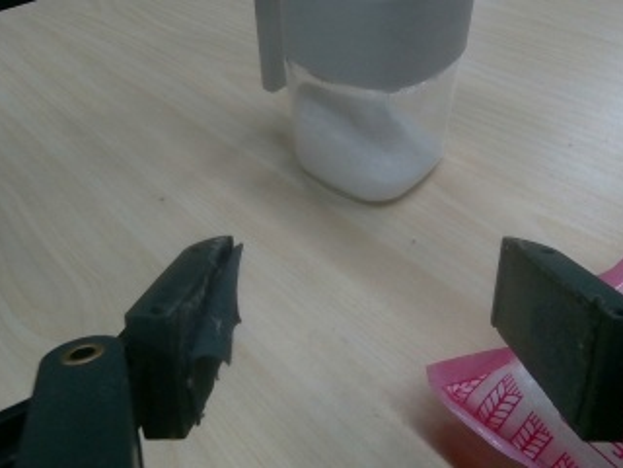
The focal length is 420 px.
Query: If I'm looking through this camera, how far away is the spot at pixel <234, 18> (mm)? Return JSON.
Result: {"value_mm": 397}
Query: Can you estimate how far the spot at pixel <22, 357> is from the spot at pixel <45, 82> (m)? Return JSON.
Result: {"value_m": 0.243}
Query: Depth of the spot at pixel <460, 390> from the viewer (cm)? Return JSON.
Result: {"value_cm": 13.9}
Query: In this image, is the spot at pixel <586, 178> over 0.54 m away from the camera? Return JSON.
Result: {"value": false}
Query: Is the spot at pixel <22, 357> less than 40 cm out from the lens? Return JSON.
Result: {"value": true}
